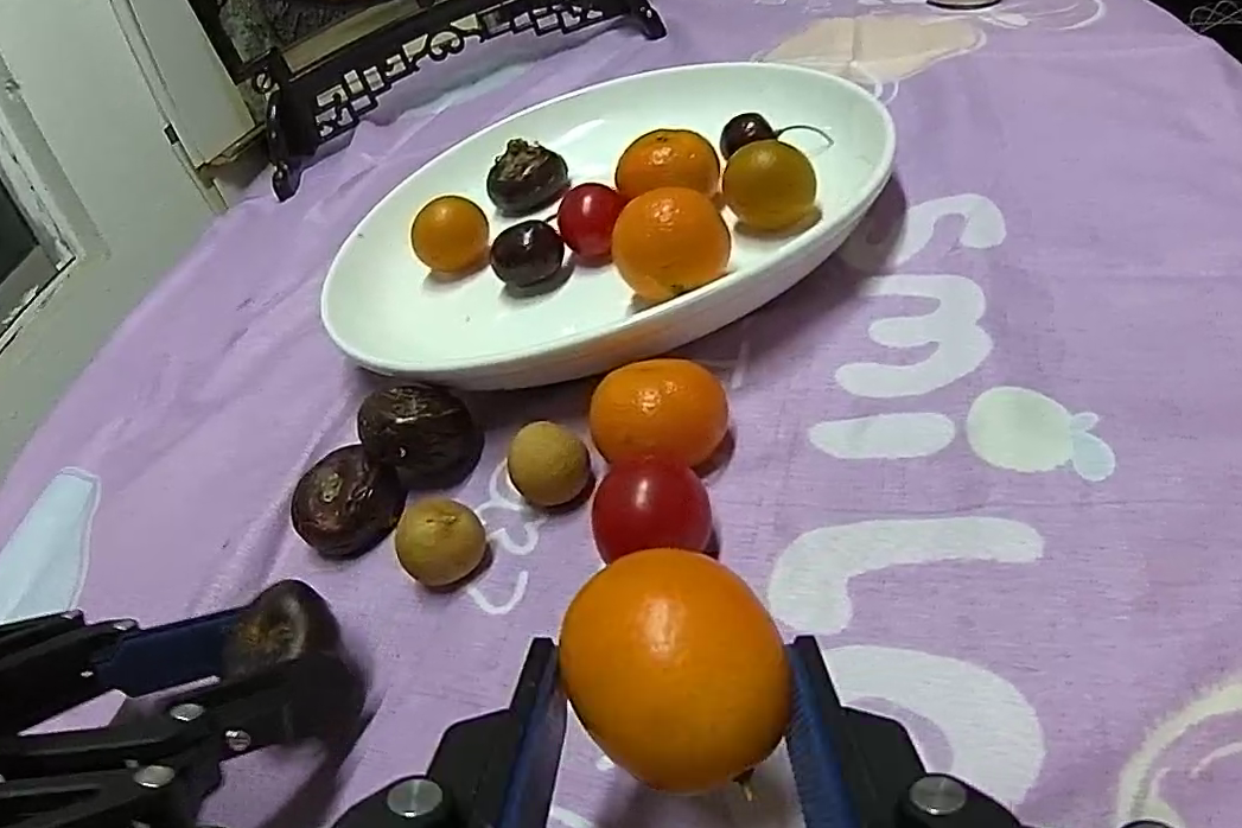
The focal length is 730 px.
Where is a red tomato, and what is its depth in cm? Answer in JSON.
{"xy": [645, 500], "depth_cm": 17.3}
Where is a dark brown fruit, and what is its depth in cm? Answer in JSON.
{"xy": [349, 500], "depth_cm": 21.7}
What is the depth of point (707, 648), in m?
0.109
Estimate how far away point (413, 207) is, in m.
0.350
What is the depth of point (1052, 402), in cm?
18.6
